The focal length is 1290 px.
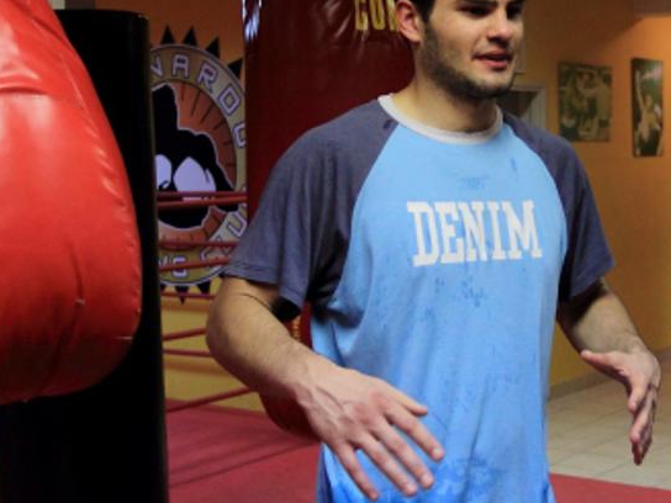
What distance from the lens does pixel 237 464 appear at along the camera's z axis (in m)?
6.58

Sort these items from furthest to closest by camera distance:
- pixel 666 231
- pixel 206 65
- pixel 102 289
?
pixel 666 231, pixel 206 65, pixel 102 289

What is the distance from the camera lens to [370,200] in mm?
1946

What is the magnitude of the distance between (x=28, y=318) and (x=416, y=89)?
32.8 inches

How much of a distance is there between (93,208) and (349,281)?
1.80ft

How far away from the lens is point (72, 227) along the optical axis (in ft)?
4.90

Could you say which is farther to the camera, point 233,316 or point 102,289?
point 233,316

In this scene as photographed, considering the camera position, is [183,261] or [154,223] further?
[183,261]

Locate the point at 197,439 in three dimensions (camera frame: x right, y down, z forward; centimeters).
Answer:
(-76, 105, 725)

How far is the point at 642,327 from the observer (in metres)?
9.21

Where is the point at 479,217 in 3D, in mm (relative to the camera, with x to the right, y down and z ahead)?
(222, -52, 1989)

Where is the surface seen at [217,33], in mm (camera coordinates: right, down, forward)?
(-688, -1283, 7859)

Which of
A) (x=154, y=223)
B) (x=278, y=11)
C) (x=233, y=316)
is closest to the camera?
(x=233, y=316)

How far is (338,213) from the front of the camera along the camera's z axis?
1954mm

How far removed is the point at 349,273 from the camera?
6.46ft

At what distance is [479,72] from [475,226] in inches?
9.3

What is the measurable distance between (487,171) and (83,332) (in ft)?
2.49

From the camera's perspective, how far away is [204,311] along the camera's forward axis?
8021mm

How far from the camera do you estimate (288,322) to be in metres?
1.98

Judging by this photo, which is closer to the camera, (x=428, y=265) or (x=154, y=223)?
(x=428, y=265)

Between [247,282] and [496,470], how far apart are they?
0.48m

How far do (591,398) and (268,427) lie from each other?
7.22 feet

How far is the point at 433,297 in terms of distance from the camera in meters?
1.94
